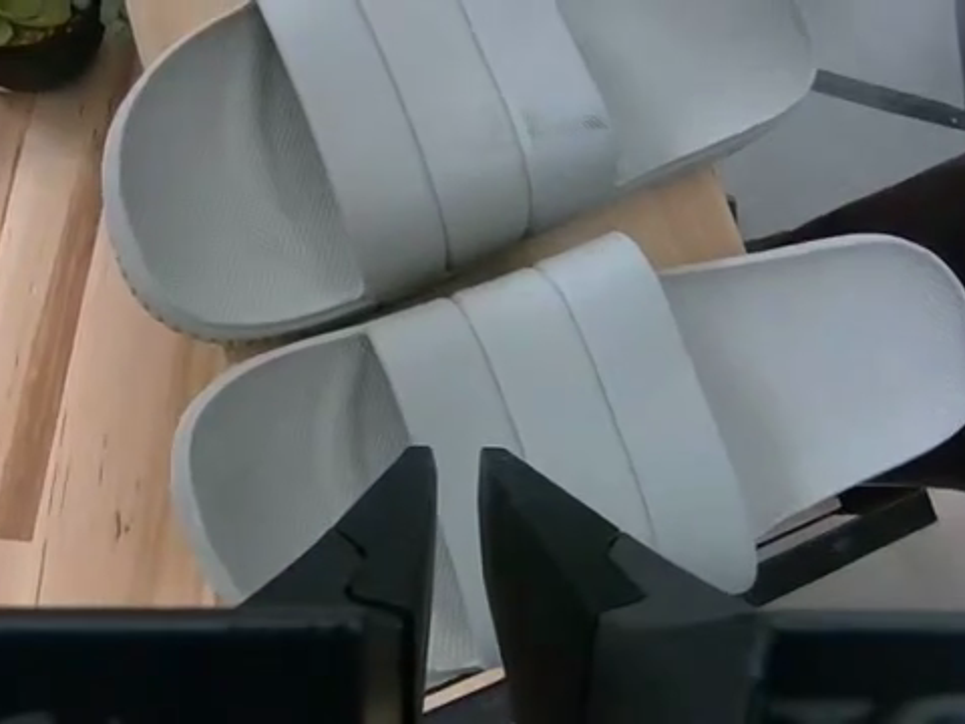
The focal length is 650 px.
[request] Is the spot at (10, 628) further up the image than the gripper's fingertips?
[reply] No.
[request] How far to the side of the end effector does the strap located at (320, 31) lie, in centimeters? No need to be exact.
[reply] That's 3cm to the left.
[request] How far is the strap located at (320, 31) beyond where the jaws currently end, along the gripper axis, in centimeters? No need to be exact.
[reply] The strap located at (320, 31): 9cm.
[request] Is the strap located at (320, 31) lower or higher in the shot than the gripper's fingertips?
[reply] The strap located at (320, 31) is higher in the shot.
